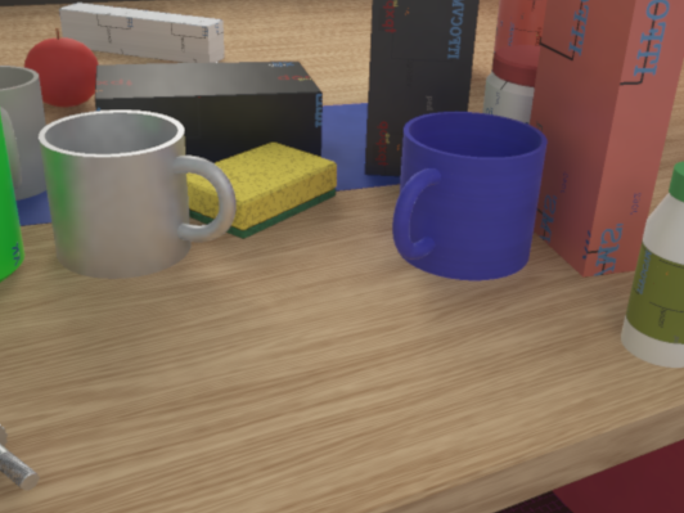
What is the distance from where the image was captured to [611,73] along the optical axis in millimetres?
461

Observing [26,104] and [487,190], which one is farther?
[26,104]

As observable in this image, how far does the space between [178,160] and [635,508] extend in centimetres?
110.3

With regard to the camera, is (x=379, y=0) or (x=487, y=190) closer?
(x=487, y=190)

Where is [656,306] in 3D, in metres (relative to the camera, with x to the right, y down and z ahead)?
(0.163, 0.026, 0.416)

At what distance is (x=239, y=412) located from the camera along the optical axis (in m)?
0.386

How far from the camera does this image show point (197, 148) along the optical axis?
0.645 meters

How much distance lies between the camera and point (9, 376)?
1.336 feet

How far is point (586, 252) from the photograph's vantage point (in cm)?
50.4

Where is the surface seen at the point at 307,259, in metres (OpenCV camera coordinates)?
(-0.022, 0.002, 0.524)

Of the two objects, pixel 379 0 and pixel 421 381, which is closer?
pixel 421 381

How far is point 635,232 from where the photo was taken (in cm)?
50.7

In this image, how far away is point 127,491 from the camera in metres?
0.339

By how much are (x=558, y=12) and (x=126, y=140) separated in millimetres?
288

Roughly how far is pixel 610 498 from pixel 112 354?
115.1 cm

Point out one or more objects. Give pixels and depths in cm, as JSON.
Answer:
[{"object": "mug", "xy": [468, 194], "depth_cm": 47.9}, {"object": "box", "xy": [144, 34], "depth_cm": 93.4}]

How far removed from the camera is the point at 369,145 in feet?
2.099

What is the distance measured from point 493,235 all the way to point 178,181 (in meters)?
0.193
